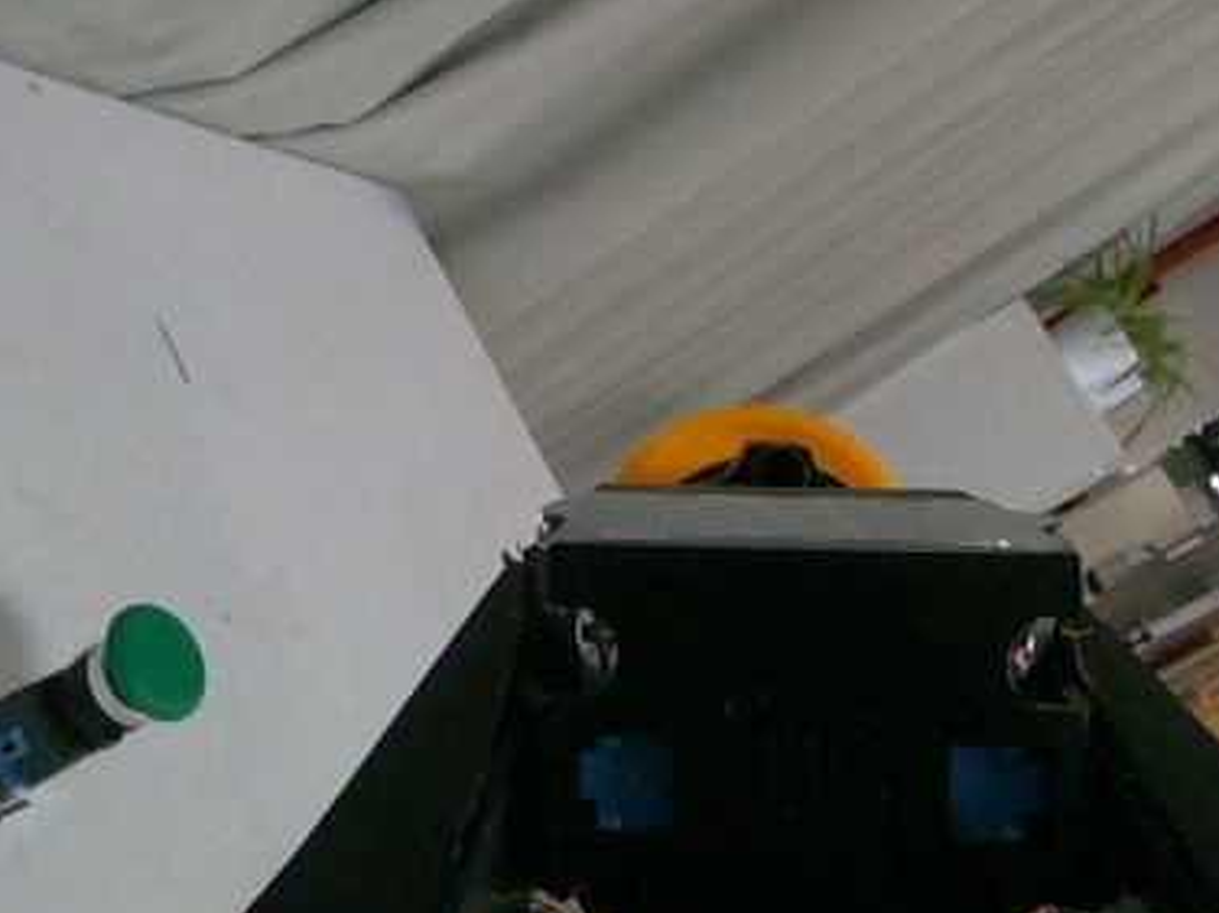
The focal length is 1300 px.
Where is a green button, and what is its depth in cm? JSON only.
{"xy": [151, 654], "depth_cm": 39.6}
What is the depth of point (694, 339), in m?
1.36
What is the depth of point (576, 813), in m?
0.08
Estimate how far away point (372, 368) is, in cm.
80.5
